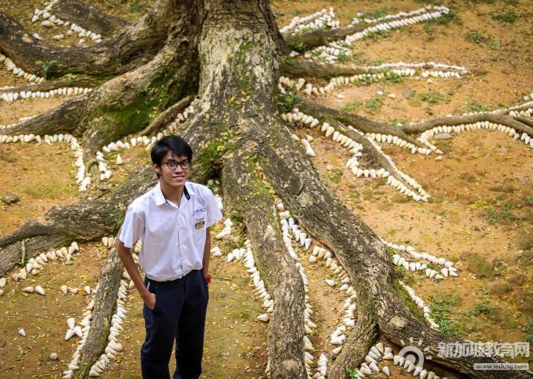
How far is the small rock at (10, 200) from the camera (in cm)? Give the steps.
Edges: (1, 201), (19, 197)
Physical size ≈ 18.4 cm
Size in pixels = √((19 - 1)² + (201 - 197)²) = 18 px
Focal length ≈ 630 px
Depth = focal length × physical size / size in pixels = 630 × 18.4 / 18 = 644.0 cm
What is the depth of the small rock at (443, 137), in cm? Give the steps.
Edges: (433, 137), (453, 136)
Physical size ≈ 24.2 cm
Size in pixels = √((453 - 433)² + (137 - 136)²) = 20 px
Depth = focal length × physical size / size in pixels = 630 × 24.2 / 20 = 762.3 cm
